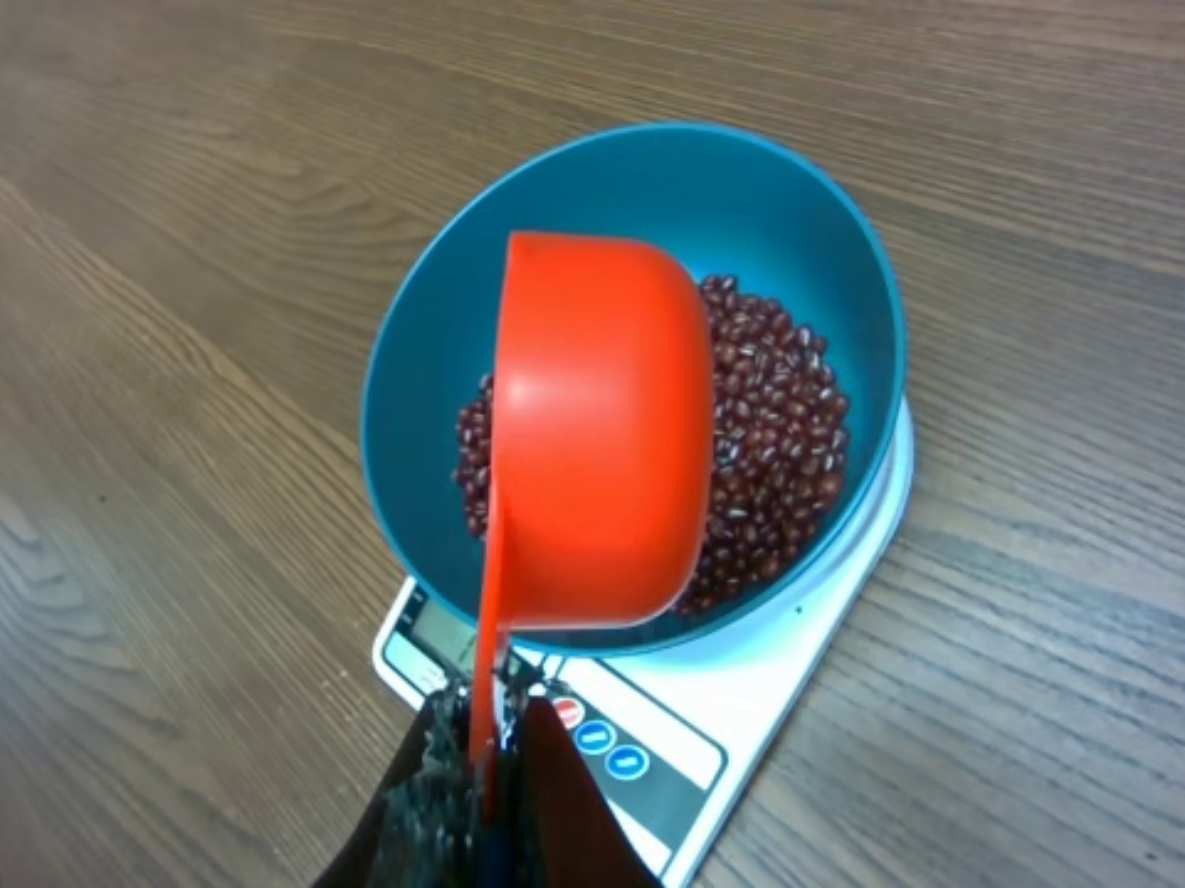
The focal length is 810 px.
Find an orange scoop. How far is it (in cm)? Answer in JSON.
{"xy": [601, 457], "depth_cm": 10.1}
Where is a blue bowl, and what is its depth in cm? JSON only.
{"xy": [699, 188], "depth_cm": 26.6}
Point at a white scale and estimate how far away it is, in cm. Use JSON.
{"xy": [672, 714], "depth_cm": 27.4}
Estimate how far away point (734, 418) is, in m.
0.266
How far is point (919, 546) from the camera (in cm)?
27.5
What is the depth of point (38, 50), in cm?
72.3
